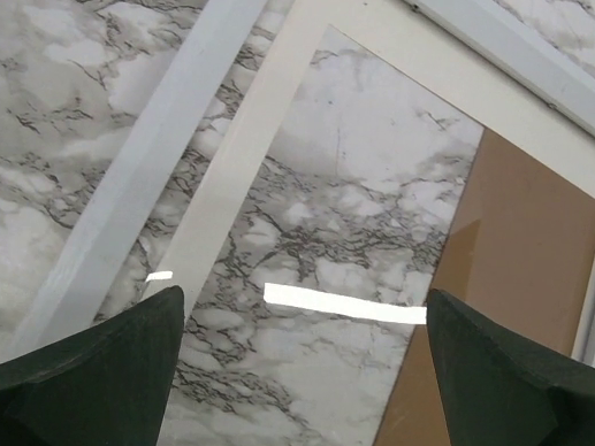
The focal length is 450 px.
### What's the distance to the spot at pixel (488,143) from the camera position?
Options: 12.3 inches | 26.1 inches
12.3 inches

### Which is more close to camera, the spot at pixel (205,368) or the spot at pixel (589,124)?
Options: the spot at pixel (205,368) | the spot at pixel (589,124)
the spot at pixel (205,368)

### From where this photo was taken, how far away is the spot at pixel (8,284)?
Options: 17.0 inches | 8.3 inches | 4.1 inches
8.3 inches

### the spot at pixel (174,392) or the spot at pixel (559,276) nearer to camera
Options: the spot at pixel (559,276) | the spot at pixel (174,392)
the spot at pixel (174,392)

### Based on this photo, what's the distance between the spot at pixel (8,284) and the spot at pixel (40,33)?
Options: 9.4 inches | 4.9 inches | 2.5 inches | 1.3 inches
4.9 inches

